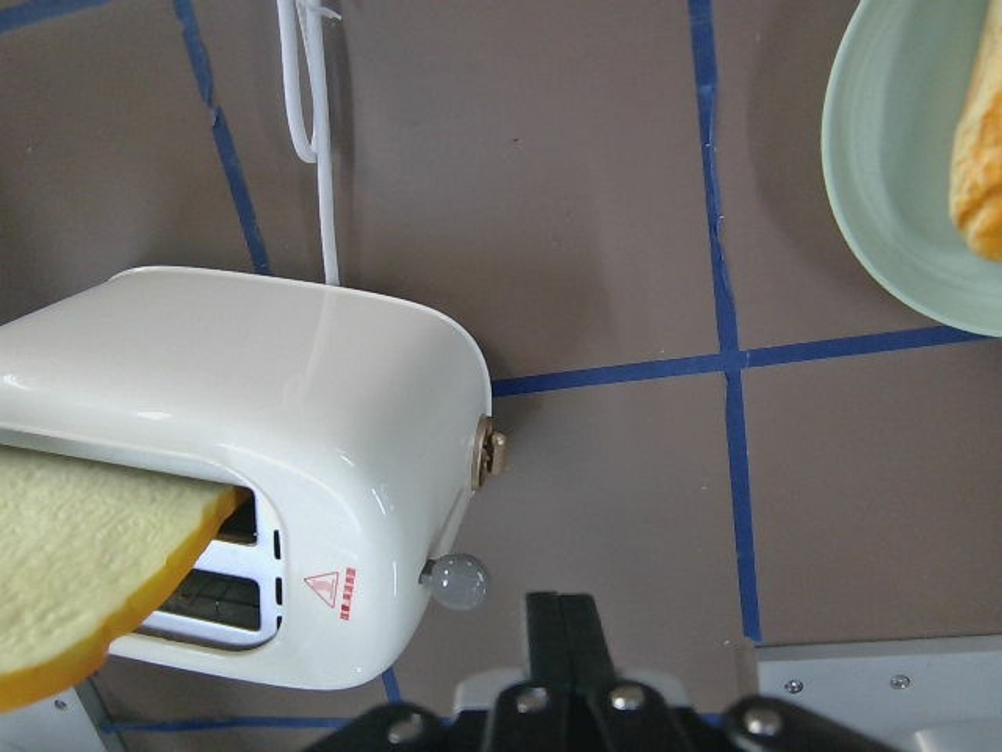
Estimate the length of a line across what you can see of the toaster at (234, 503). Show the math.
Actual size ~ 19.0 cm
Edge pixels: (211, 674), (266, 278)
Size in pixels = sqrt((266 - 211)**2 + (674 - 278)**2) = 400 px
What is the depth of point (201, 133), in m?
0.380
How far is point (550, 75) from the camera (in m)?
0.342
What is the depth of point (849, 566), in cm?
41.5
